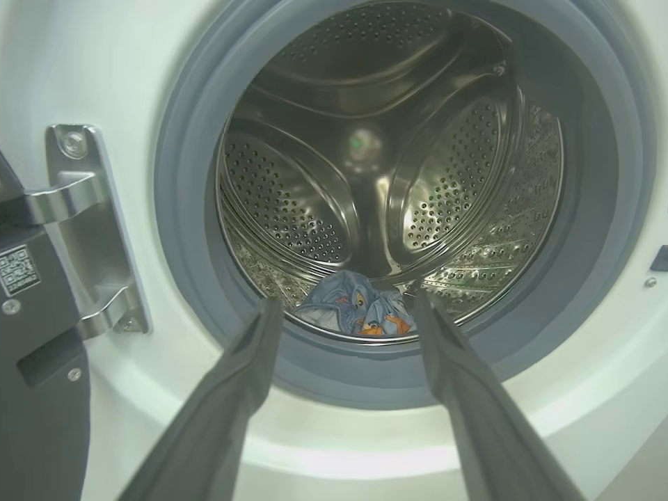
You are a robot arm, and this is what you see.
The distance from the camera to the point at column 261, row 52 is 16.4 cm.
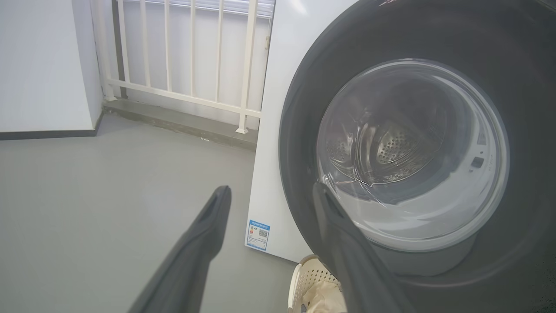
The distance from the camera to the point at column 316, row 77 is 41.6 cm.
